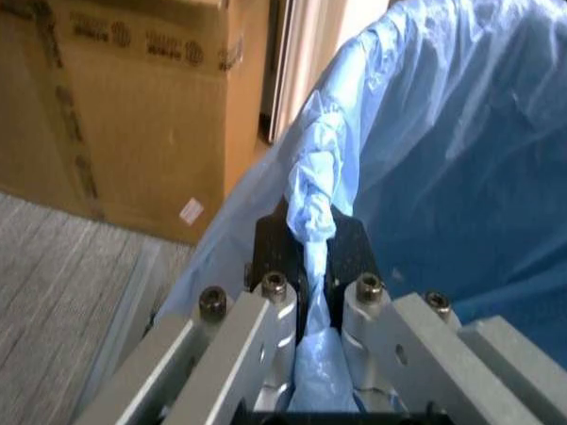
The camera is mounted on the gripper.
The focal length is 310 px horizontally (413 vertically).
estimated depth of the surface at [196, 54]: 43.8 cm
sensor-to-surface at [333, 174] distance: 11.2 cm
camera depth of the surface at [542, 255]: 21.0 cm
